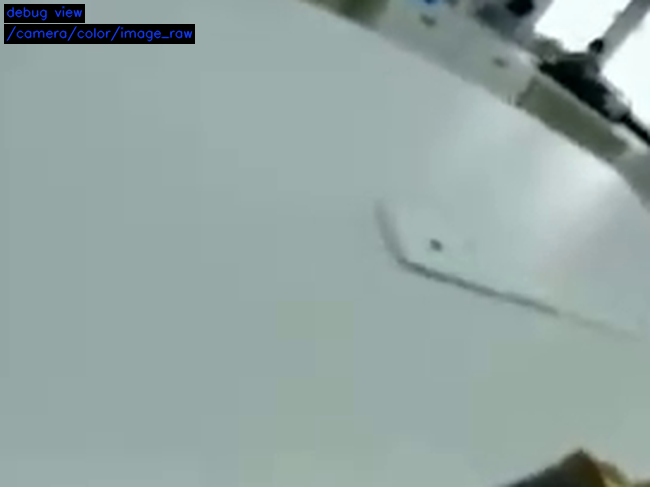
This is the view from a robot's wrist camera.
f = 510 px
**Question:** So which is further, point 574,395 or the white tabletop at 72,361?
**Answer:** point 574,395

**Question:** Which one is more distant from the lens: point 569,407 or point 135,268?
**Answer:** point 569,407

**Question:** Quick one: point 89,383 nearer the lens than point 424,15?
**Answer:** yes

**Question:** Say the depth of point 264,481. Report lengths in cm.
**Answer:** approximately 14.5 cm

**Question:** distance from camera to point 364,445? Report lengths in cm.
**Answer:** approximately 17.1 cm

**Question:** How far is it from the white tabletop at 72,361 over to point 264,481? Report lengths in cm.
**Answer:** approximately 7.3 cm

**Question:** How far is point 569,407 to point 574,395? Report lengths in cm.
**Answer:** approximately 1.6 cm

